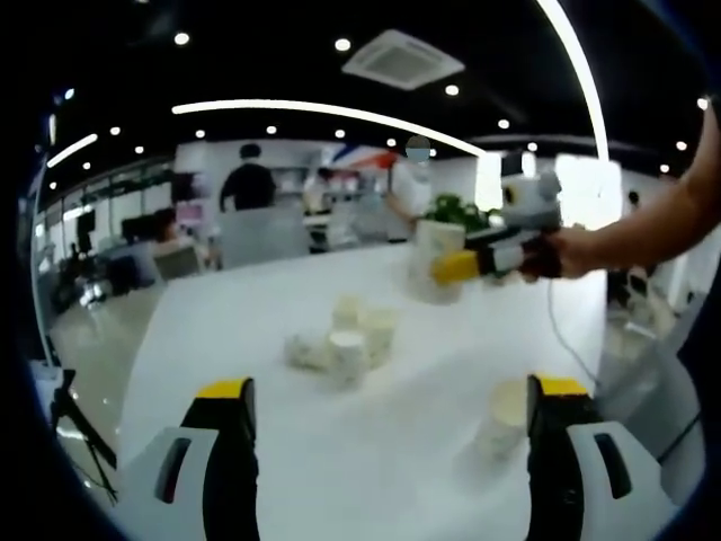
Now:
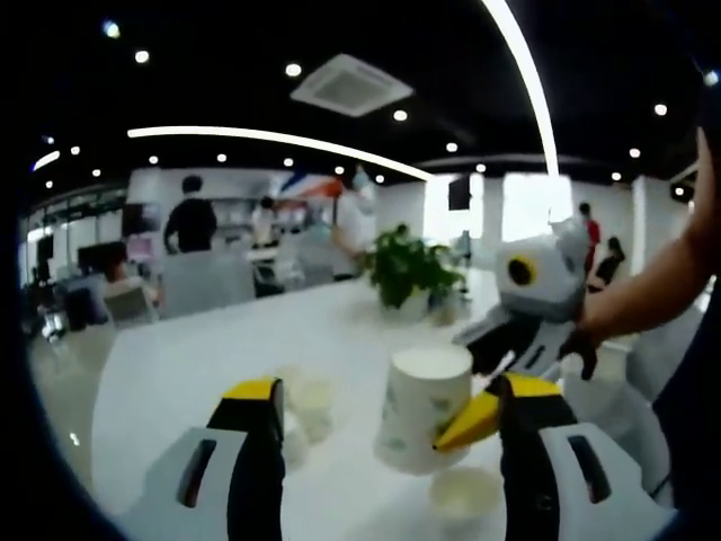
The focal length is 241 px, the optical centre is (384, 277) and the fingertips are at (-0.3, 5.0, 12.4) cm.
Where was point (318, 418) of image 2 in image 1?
[382, 342]
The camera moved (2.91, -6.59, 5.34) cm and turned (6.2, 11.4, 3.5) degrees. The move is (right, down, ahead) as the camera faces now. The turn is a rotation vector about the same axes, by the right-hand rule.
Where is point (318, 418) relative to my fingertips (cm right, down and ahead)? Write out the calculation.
In image 1: (382, 342)
Lens distortion: too large to triangulate
Estimated depth ≈ 30.7 cm
Right of the camera ≈ -10.0 cm
Down from the camera ≈ 21.3 cm
From the fingertips = (right, down, depth) − fingertips = (-10.0, 21.3, 30.7) − (-0.3, 5.0, 12.4) = (-9.7, 16.3, 18.3) cm
Between the fingers? no
